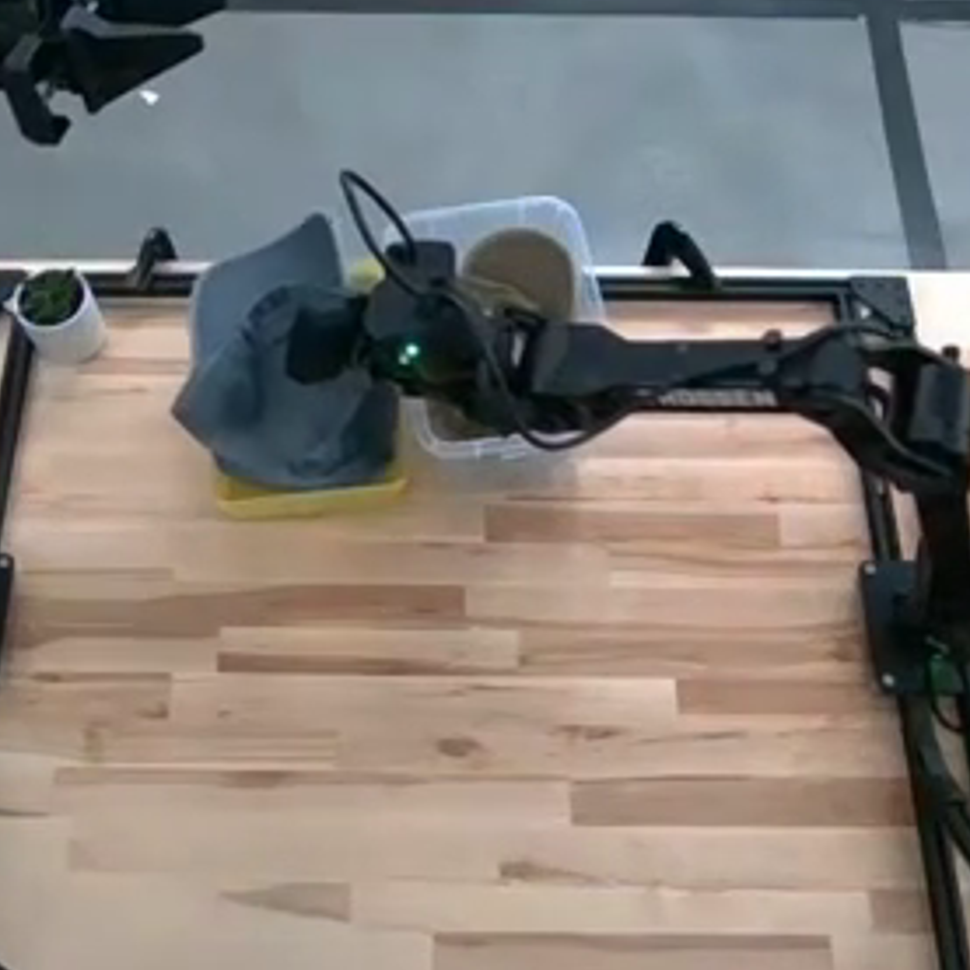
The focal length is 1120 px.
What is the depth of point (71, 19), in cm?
63.6
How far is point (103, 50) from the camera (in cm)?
65.9
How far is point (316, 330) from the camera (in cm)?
83.1
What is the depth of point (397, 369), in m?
0.86
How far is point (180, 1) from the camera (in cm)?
69.0
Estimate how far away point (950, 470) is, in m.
0.70
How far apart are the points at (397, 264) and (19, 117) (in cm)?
29.3
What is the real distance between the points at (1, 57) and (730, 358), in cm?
47.6
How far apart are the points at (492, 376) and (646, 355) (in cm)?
10.6
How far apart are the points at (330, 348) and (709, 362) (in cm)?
28.1
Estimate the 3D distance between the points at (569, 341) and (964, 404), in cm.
25.8
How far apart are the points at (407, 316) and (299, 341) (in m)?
0.12
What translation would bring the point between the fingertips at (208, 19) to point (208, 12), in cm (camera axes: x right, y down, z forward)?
-0.3, -1.1, 1.7
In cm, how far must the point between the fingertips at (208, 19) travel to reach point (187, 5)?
2.7
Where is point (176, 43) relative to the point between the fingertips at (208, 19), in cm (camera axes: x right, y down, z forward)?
-1.5, 2.1, -1.7
